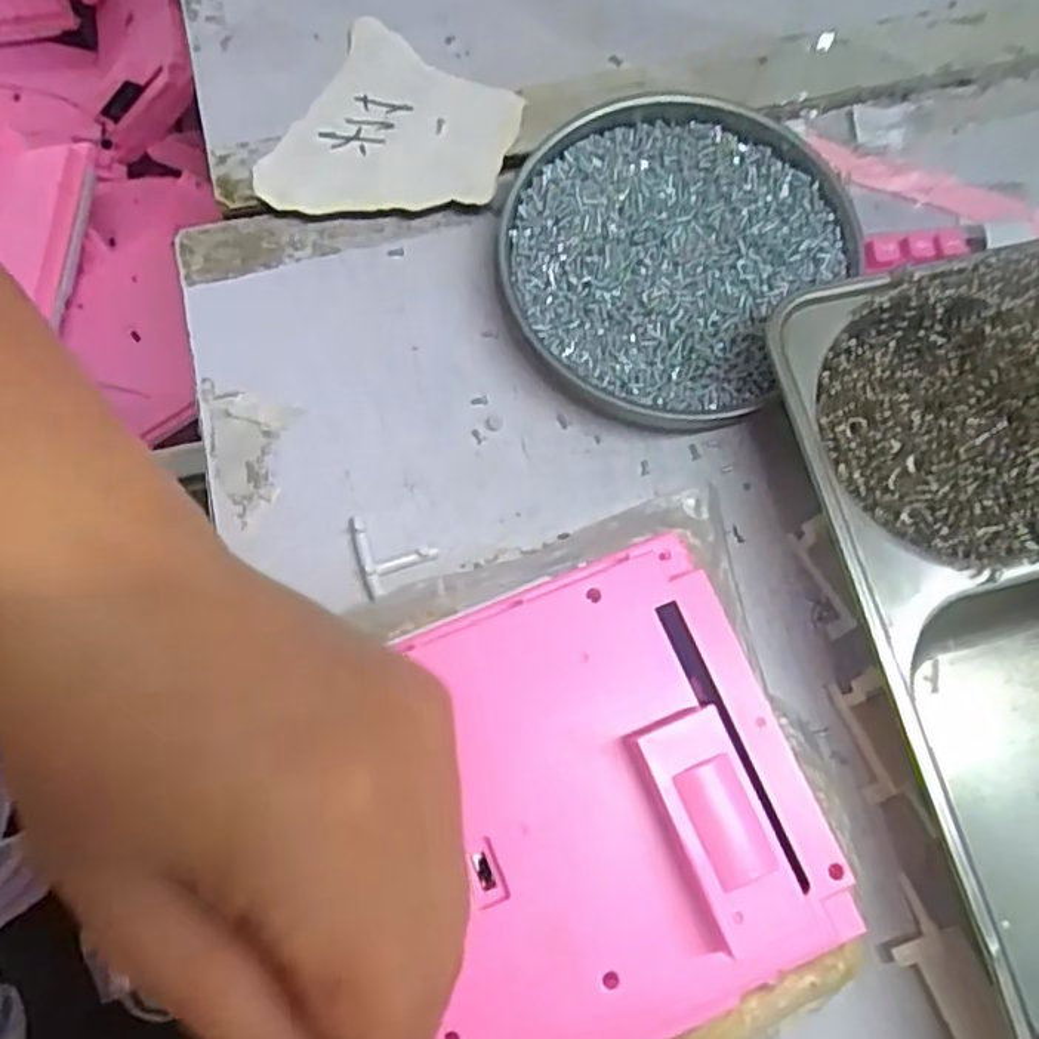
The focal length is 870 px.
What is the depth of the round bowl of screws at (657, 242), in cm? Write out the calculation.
Endpoints: (495, 258), (864, 258)
Real size ≈ 14.6 cm
Apparent size = 864 - 495 = 369 px
Depth = focal length × real size / apparent size = 870 × 14.6 / 369 = 34.4 cm
